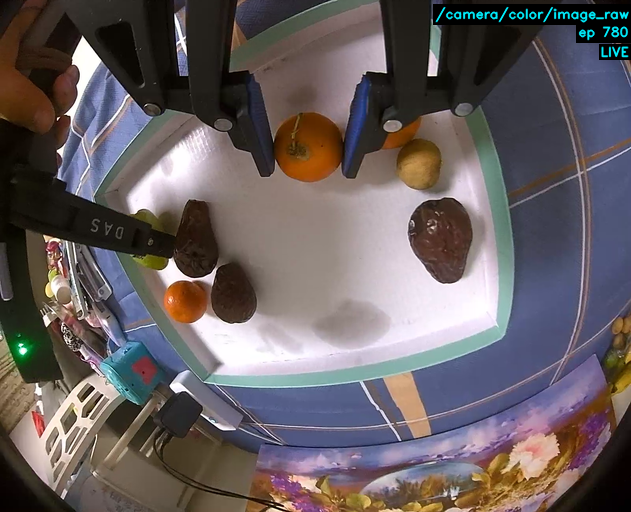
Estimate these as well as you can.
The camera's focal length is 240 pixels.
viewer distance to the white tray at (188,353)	21.7 cm.
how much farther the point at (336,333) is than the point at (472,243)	4.8 cm.
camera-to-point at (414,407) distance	19.8 cm.
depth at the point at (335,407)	22.2 cm.
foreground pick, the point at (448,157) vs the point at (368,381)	The point at (448,157).
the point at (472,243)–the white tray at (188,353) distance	28.3 cm.
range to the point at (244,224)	16.8 cm.
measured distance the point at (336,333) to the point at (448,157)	15.3 cm.
